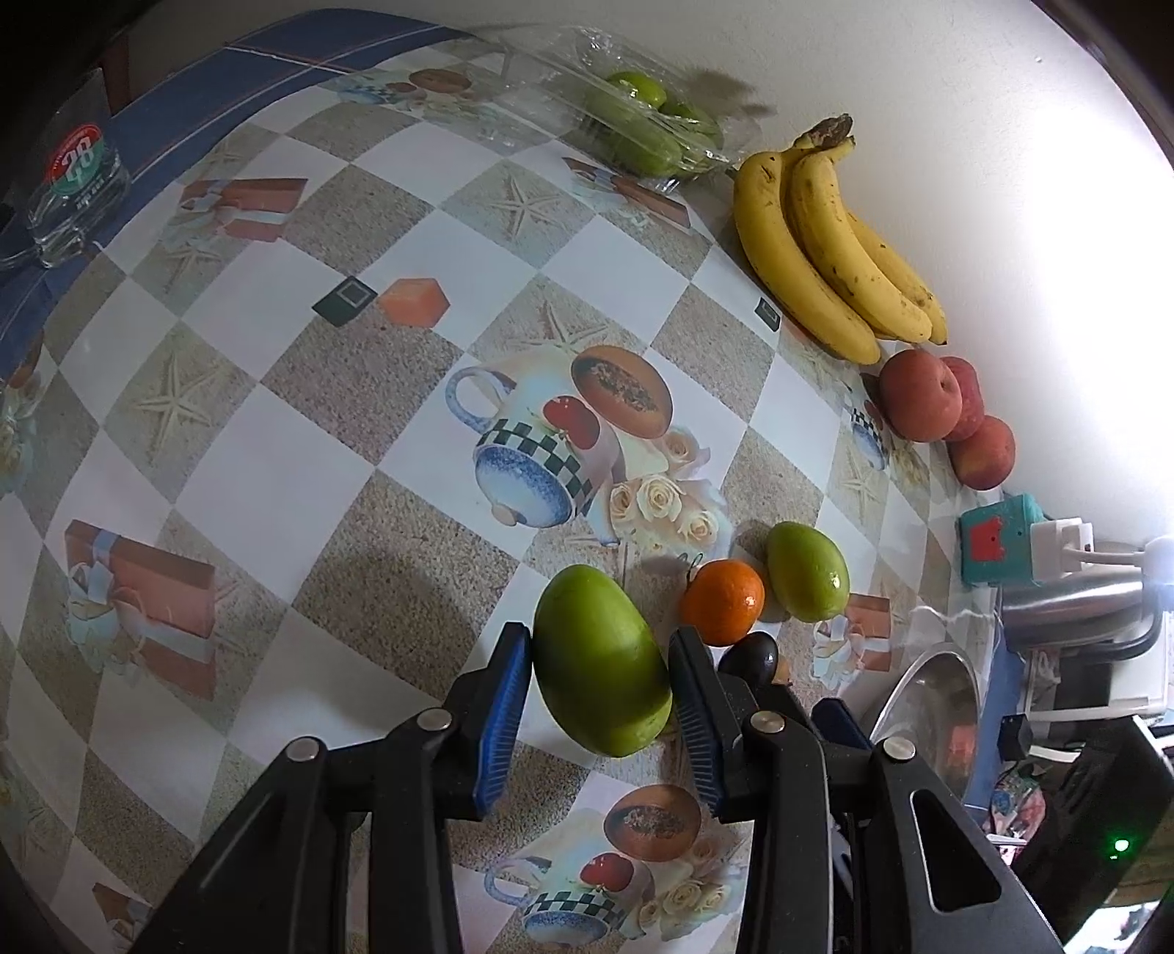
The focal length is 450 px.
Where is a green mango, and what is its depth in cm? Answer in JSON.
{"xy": [599, 679], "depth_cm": 10.9}
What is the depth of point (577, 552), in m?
0.185
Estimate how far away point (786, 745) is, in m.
0.069
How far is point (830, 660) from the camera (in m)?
0.232
